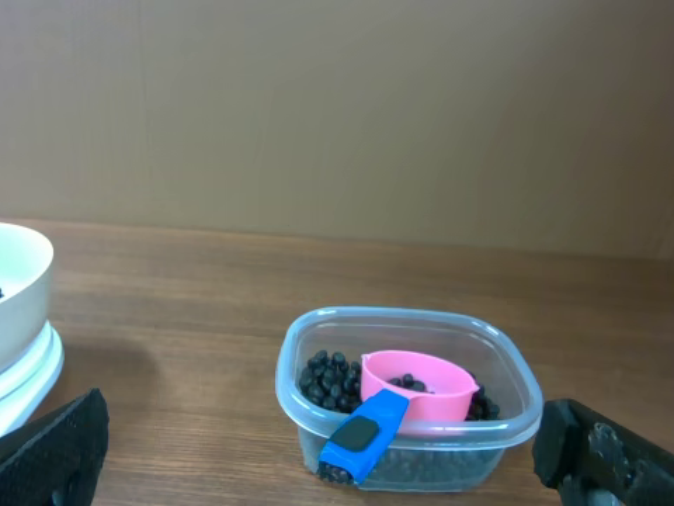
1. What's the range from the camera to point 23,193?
24.0 in.
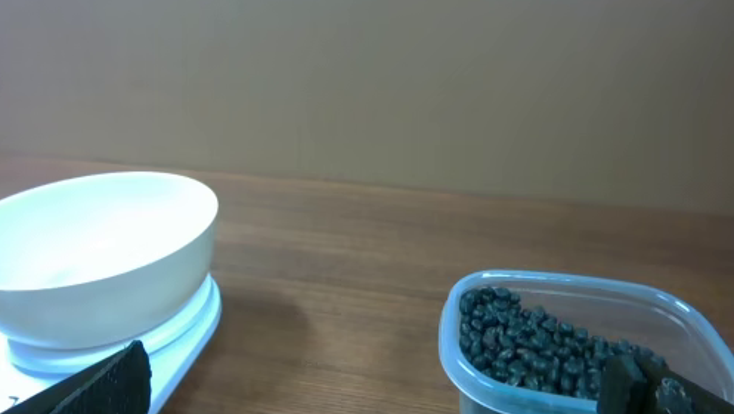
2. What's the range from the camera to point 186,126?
26.4 in.
